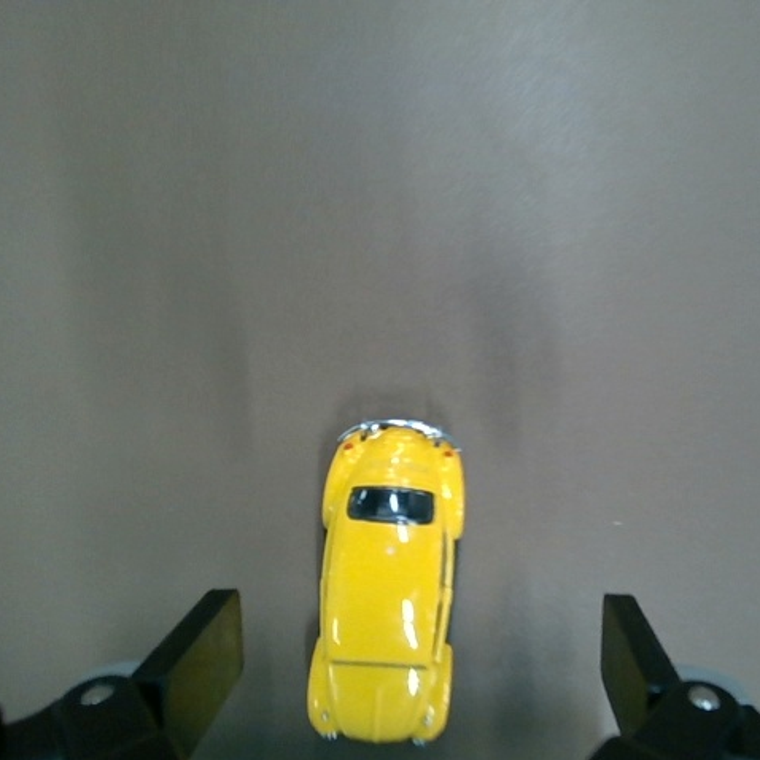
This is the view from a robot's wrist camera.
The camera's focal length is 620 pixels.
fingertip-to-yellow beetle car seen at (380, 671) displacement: 1.5 cm to the left; 2.6 cm down; 1.2 cm forward
